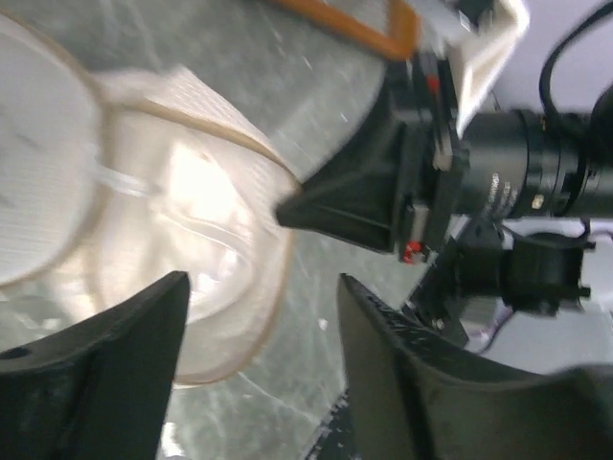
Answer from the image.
Operator: Estimate the real-world distance between the spot at pixel (244,388) and the spot at pixel (442,97).
(1) 29.3 cm (2) 62.6 cm (3) 42.8 cm
Robot: 1
Operator: Is the spot at pixel (111,118) or is the spot at pixel (374,62) the farther one from the camera?
(1) the spot at pixel (111,118) (2) the spot at pixel (374,62)
Robot: 2
Operator: Estimate the real-world distance between the spot at pixel (354,441) and the spot at pixel (111,118).
(1) 68.5 cm (2) 39.3 cm
Robot: 2
Operator: 18 cm: is the spot at pixel (244,388) farther than that from the camera?
(1) Yes (2) No
Robot: 1
Operator: Estimate how far the spot at pixel (586,144) lies from the spot at pixel (374,62) in the physical scene.
(1) 18.5 cm (2) 32.0 cm
Robot: 2
